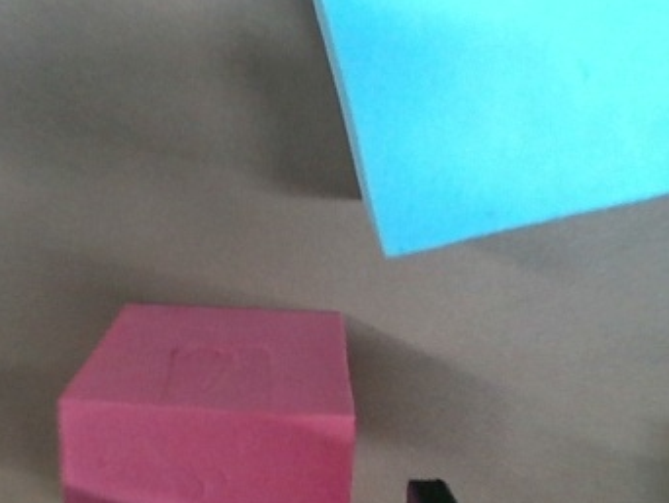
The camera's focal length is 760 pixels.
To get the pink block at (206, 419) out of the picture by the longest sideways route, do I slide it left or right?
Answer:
Right
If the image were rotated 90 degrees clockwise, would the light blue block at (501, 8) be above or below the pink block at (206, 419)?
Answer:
Below
